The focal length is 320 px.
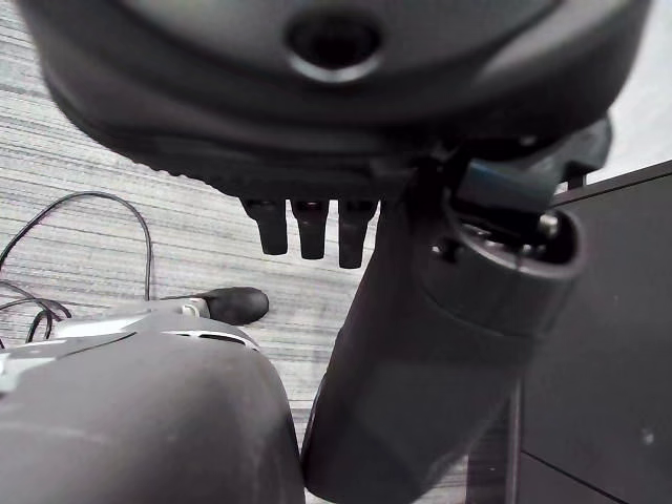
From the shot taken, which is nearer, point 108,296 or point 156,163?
point 156,163

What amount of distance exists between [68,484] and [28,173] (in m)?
0.710

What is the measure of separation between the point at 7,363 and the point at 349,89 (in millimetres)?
129

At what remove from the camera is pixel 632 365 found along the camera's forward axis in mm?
366

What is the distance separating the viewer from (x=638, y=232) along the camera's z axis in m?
0.375

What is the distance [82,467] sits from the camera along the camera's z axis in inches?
2.53

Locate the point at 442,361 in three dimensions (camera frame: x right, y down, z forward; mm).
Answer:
(25, 23, 75)

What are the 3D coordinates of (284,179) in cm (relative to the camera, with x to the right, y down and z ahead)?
(-1.1, -1.7, 6.5)

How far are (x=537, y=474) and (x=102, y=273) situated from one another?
77.8cm

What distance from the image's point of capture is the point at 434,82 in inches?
1.73

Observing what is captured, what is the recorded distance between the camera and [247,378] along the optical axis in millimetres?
107

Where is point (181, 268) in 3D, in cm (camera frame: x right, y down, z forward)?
(-30.5, 1.2, 61.5)

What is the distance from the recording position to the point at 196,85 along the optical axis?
46 mm

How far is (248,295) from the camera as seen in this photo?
0.603m

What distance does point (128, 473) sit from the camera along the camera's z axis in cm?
6.7

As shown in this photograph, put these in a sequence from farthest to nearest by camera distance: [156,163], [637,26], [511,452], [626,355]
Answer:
[511,452] > [626,355] > [156,163] > [637,26]

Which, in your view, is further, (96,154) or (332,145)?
(96,154)

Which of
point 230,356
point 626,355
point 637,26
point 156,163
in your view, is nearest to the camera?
point 637,26

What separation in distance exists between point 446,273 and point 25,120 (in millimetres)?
784

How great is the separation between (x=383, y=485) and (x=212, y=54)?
0.434 ft

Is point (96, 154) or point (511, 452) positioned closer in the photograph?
point (511, 452)

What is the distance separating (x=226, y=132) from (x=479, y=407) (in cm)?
8.5

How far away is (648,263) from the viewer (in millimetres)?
362
